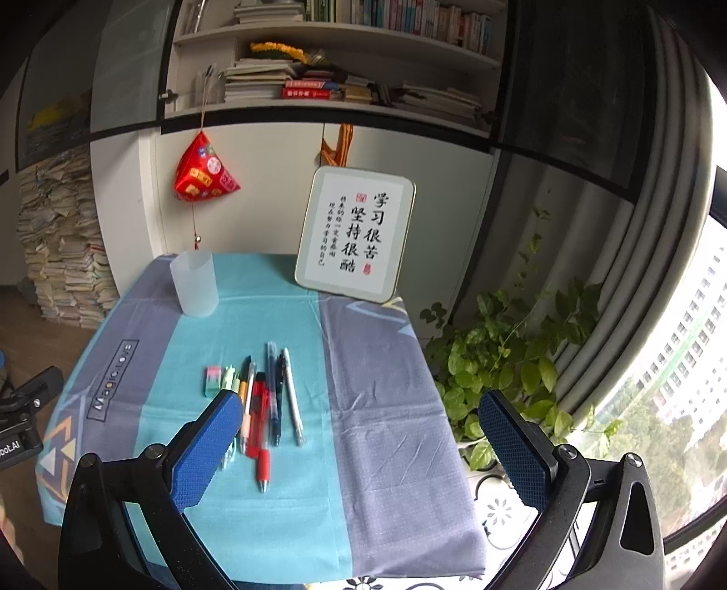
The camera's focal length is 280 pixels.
pens in frame: yes
plant (x, y): <508, 363>
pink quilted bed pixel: not visible
the framed sign-point <284, 473> closer to camera: point <284, 473>
pixel of the eraser: <212, 381>
point <569, 355> to point <322, 245> straight line: 25.2 inches
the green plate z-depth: not in frame
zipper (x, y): not in view
